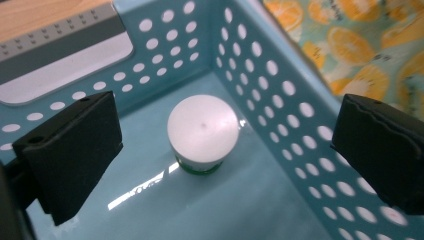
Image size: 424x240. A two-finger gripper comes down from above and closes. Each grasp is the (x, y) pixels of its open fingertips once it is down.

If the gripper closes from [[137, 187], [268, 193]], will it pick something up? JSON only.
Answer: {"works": false, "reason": "slips"}

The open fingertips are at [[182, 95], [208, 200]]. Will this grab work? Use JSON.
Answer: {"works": true}

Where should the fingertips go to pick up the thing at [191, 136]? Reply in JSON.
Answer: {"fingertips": [[157, 143], [246, 139]]}

